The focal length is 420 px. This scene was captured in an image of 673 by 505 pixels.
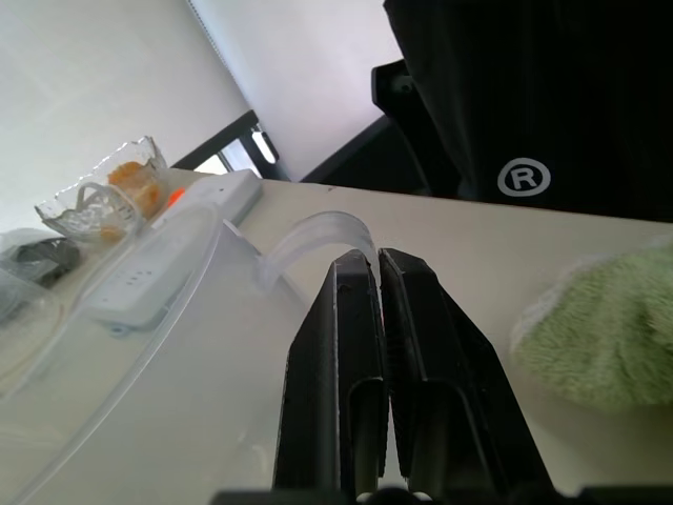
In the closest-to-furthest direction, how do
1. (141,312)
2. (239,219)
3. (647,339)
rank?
(647,339) → (141,312) → (239,219)

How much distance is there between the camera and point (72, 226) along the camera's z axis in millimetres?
515

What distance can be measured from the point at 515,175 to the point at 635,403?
30.4 cm

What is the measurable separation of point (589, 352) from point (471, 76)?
28.7 cm

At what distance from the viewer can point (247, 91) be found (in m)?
0.886

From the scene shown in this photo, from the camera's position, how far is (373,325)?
0.065m

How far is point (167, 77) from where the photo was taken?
80.4 cm

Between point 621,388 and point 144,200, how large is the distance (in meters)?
0.534

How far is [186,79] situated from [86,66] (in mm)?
175

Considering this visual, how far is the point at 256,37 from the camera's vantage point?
87.4cm

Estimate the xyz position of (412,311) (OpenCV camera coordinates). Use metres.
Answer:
(0.013, 0.010, 0.068)

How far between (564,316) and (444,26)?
0.944ft

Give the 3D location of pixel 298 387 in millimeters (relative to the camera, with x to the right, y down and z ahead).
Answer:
(-5, 20, 60)

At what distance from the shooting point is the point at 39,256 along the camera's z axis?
51.0 cm

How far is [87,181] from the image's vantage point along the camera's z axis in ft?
1.736

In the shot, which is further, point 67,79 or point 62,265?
point 67,79

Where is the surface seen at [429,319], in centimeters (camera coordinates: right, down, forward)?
(1.6, 1.1, 6.7)

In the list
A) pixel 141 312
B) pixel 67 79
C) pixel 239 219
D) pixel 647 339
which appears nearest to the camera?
pixel 647 339

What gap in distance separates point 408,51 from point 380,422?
15.96 inches

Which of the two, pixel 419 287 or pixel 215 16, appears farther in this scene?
pixel 215 16

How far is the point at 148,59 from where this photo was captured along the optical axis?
78.5 centimetres

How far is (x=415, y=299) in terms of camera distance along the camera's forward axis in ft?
0.233

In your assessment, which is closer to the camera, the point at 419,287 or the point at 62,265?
the point at 419,287
